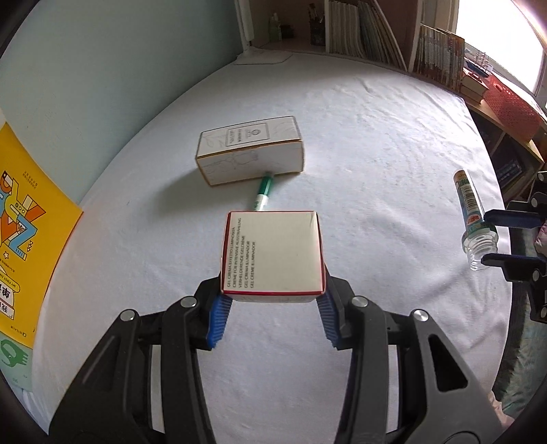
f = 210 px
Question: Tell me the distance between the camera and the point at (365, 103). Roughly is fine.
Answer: 31cm

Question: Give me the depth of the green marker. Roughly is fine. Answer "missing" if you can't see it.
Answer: 21cm

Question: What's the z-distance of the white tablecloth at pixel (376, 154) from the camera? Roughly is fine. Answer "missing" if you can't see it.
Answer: 24cm

